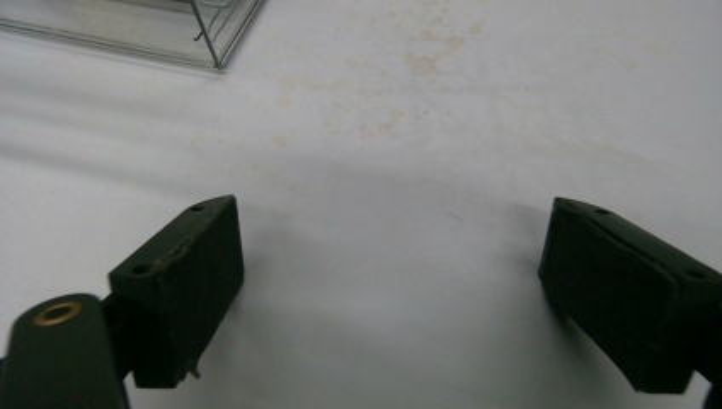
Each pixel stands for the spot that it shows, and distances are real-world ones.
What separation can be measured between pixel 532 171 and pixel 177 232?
102 mm

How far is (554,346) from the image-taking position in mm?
94

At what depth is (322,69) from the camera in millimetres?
138

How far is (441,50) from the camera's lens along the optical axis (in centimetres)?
14.2

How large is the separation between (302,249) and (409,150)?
0.047 m

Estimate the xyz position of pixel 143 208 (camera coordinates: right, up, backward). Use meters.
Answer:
(-0.066, -0.001, -0.112)

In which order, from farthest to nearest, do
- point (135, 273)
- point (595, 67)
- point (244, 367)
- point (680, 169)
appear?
point (595, 67) > point (680, 169) > point (244, 367) > point (135, 273)

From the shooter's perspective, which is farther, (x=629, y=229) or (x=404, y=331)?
(x=404, y=331)

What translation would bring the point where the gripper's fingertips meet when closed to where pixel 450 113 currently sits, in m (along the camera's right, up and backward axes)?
(0.022, 0.038, -0.016)

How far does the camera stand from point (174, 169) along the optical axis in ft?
0.387

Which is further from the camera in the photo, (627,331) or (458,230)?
(458,230)

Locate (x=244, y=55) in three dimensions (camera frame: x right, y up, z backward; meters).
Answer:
(-0.044, 0.057, -0.141)

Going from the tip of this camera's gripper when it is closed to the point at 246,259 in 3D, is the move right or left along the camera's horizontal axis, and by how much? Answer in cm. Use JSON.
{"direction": "left", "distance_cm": 4.1}

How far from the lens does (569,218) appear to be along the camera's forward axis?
0.081 metres

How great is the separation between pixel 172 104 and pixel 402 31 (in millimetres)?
91

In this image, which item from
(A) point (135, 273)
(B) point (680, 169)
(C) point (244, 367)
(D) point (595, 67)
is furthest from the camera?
(D) point (595, 67)

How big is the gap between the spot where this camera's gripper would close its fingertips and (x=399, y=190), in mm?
12

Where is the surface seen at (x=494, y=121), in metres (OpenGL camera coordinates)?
(0.046, 0.028, -0.126)

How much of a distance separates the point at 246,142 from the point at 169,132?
0.027m

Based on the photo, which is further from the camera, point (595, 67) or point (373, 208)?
point (595, 67)

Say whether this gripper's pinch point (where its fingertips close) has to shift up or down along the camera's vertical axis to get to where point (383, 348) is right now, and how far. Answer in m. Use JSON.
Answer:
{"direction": "down", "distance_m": 0.030}

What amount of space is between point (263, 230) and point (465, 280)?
5.9cm

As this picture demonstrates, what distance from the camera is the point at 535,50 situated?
5.59 inches

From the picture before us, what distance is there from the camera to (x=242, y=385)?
0.090 metres

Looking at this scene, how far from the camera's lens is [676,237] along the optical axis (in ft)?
0.352

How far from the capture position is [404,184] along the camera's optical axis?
0.115m

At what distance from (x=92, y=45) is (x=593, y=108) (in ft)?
0.621
